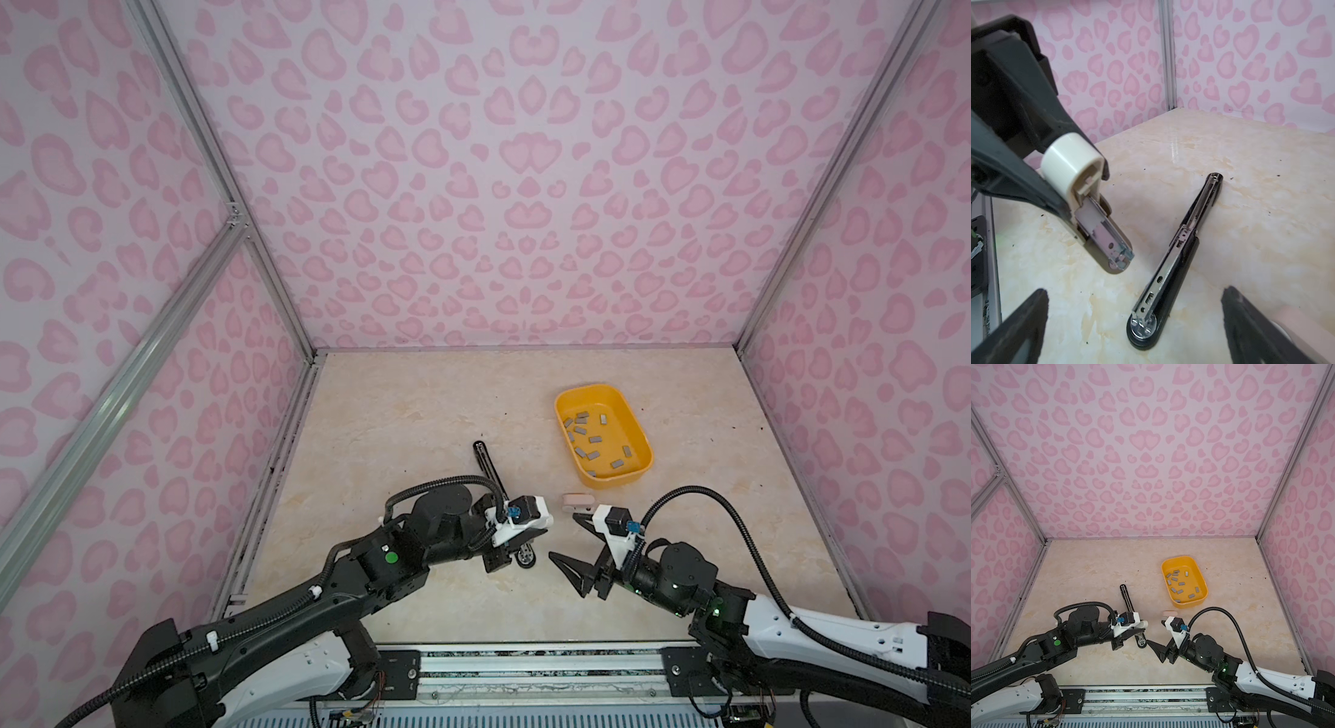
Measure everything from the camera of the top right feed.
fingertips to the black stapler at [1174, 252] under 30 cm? Yes
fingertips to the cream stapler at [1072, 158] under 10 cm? Yes
